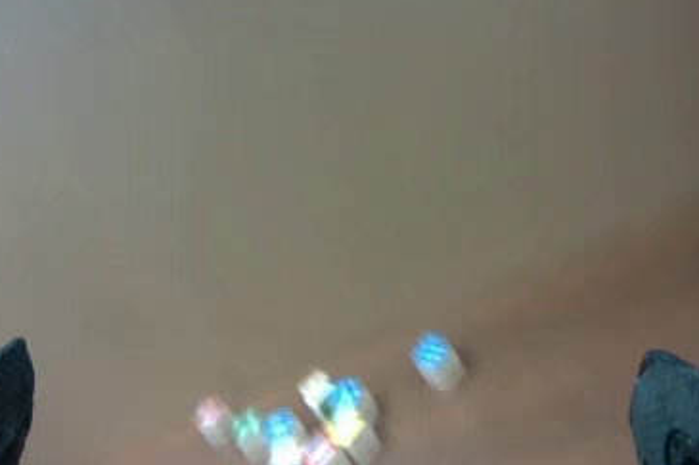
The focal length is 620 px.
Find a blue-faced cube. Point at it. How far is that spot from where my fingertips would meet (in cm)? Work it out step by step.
Where the fingertips would meet: pixel (332, 379), depth ≈ 9.5 cm
Blue-faced cube: pixel (435, 356), depth ≈ 58.4 cm
Ahead = object depth - fingertip depth = 58.4 - 9.5 = 48.9 cm
Right of the fingertips ≈ 9.6 cm
Down from the fingertips ≈ 15.9 cm
Distance = √(ahead² + right² + down²) = √(48.9² + 9.6² + 15.9²) = 52.3 cm
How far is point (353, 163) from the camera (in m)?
0.66
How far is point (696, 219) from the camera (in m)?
0.58
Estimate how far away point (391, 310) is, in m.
0.72
